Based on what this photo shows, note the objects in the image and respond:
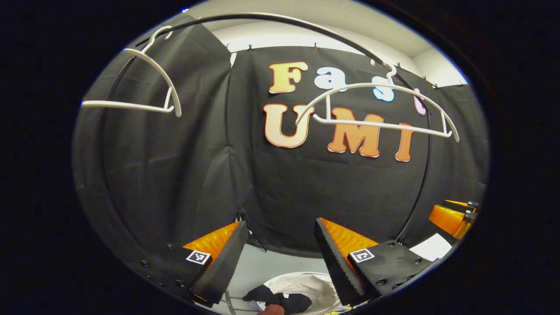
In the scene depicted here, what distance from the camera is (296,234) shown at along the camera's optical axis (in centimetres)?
91.3

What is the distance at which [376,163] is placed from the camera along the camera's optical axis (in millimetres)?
701

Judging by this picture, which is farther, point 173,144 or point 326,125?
point 326,125

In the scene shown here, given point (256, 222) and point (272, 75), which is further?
point (256, 222)

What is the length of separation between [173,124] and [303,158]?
2.458 feet

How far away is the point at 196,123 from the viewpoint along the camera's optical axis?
0.67 m

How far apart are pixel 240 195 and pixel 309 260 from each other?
0.87 m

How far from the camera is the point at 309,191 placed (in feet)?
2.76

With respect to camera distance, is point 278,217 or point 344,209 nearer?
point 344,209

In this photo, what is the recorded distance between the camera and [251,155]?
968 mm

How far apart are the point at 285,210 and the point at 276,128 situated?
2.047 feet

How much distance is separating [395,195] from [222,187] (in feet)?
3.97

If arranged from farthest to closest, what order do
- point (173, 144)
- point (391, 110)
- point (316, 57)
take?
point (316, 57)
point (391, 110)
point (173, 144)

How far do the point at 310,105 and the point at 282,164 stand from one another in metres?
0.65

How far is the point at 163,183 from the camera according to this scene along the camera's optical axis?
470mm

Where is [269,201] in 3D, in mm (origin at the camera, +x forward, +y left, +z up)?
(927, 68, -323)

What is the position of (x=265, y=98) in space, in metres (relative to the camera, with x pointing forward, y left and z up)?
(0.877, 0.092, 0.483)

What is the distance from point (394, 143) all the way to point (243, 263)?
1462 mm

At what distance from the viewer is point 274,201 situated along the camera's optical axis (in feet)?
3.00

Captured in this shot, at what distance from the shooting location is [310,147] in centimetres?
80.6

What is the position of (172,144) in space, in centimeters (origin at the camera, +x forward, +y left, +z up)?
(52.2, 50.7, 8.5)

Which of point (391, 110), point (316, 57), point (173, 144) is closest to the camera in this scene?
point (173, 144)

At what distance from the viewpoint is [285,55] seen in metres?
0.81
